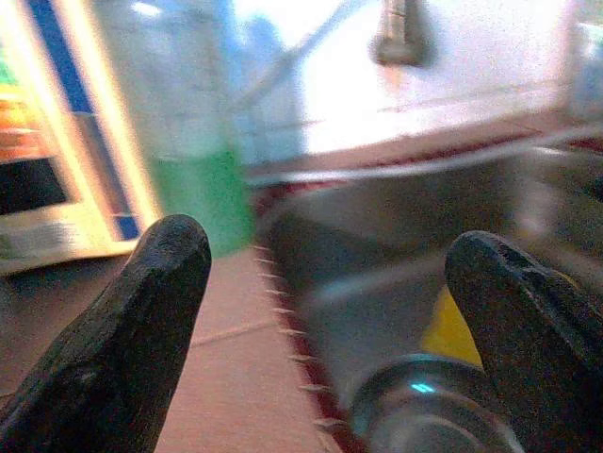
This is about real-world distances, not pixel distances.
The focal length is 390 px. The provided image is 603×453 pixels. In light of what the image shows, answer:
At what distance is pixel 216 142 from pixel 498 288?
0.725 ft

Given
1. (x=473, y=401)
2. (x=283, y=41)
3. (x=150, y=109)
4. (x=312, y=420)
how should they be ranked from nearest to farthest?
(x=312, y=420) < (x=150, y=109) < (x=473, y=401) < (x=283, y=41)

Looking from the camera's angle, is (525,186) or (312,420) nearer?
(312,420)

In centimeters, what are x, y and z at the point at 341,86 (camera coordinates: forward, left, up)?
(46.1, -4.3, 16.9)

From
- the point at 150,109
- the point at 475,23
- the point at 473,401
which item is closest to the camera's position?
the point at 150,109

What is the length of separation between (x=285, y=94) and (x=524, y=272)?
40.9 centimetres

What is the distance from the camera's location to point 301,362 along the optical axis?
0.21 metres

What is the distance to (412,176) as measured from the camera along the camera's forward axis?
17.35 inches

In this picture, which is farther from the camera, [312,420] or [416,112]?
[416,112]

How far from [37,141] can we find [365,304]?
362mm

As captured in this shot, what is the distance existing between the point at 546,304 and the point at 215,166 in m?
0.23

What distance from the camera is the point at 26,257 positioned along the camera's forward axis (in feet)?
0.86

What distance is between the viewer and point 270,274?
285 mm

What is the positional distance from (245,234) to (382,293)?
0.756 feet

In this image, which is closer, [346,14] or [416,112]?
[346,14]

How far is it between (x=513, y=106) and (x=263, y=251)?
0.46 m

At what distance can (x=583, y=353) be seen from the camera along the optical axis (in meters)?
0.06

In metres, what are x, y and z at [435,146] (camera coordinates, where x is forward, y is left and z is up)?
(0.482, -0.164, 0.100)

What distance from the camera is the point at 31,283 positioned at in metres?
0.28

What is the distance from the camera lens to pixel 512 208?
1.630 ft

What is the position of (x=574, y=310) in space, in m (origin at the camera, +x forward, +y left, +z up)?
(0.066, -0.047, -0.015)

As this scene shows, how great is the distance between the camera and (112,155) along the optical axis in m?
0.25

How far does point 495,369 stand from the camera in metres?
0.08
